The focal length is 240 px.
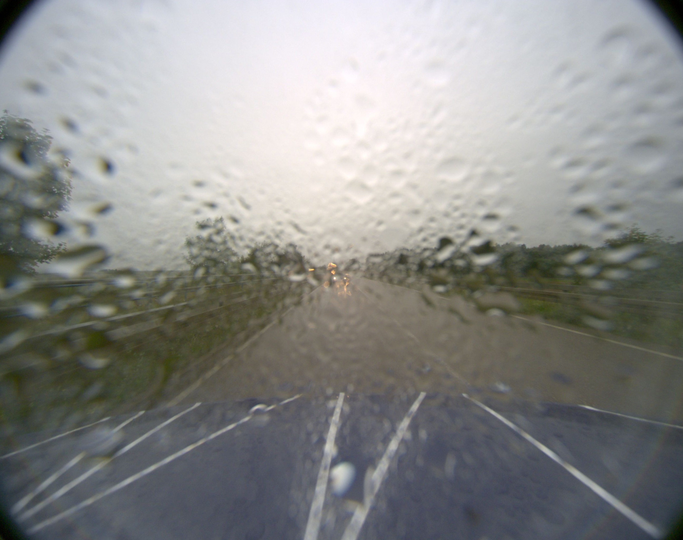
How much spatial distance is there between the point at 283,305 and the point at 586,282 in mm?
13217

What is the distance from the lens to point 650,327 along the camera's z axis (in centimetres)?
500

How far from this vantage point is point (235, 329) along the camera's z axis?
6.21m

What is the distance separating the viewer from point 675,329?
14.3 ft

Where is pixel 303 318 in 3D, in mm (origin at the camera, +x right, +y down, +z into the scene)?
(-1401, 1622, 8580)

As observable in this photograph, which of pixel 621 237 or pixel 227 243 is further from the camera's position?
pixel 227 243

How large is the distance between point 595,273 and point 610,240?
1.81 meters

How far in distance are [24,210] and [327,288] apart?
18.2 metres

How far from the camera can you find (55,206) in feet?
24.1

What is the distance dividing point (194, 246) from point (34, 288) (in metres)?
10.7

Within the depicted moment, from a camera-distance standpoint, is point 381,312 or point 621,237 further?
point 621,237

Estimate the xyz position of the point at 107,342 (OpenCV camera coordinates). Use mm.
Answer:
(-3268, 971, 3331)

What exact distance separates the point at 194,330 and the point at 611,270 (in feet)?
48.4

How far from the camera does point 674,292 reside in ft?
28.7

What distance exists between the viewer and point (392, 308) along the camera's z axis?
10090 millimetres

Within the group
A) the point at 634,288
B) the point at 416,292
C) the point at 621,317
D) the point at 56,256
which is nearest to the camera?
the point at 621,317

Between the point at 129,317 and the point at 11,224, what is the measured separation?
369cm

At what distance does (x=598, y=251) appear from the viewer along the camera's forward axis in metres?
10.5

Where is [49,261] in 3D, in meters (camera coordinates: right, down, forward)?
(-10.63, -0.42, 8.69)

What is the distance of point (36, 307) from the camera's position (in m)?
8.39

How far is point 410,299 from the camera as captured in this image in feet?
42.4

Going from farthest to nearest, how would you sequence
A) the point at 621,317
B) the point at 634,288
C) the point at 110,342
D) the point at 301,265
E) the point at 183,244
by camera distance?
the point at 301,265 → the point at 183,244 → the point at 634,288 → the point at 621,317 → the point at 110,342

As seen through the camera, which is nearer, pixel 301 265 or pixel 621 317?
pixel 621 317
